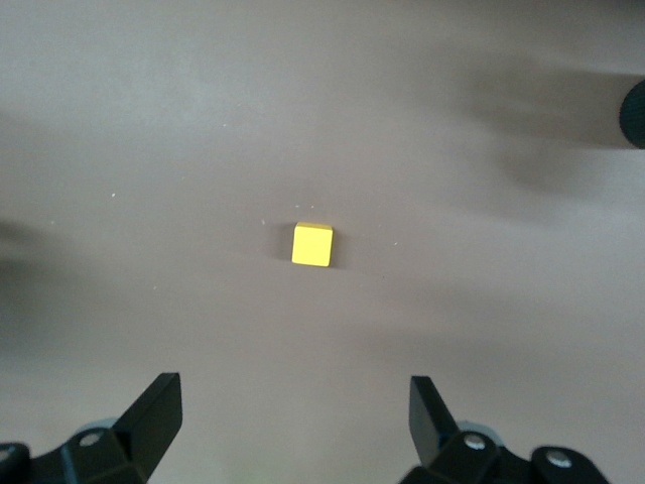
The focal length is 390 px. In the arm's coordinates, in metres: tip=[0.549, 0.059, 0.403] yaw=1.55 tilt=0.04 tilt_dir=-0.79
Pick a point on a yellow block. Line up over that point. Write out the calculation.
Yellow block: at (313, 245)
Spot straight below the gripper: (322, 249)
Error right in the picture ≈ -0.011 m
Error up in the picture ≈ 0.006 m
Picture right, in the arm's axes = (cos(yaw), sin(yaw)) = (cos(1.55), sin(1.55)) = (0.021, 1.000)
Picture up, in the arm's axes = (-sin(yaw), cos(yaw)) = (-1.000, 0.021)
Move = error right × picture right + error up × picture up = -0.011 × (0.021, 1.000) + 0.006 × (-1.000, 0.021) = (-0.006, -0.011) m
New position = tip + move = (0.549, 0.059) + (-0.006, -0.011) = (0.543, 0.048) m
Distance to move = √((-0.006)² + (-0.011)²) = 0.013 m
Lined up to begin with (within 0.02 m)? 0.013 < 0.02, so yes
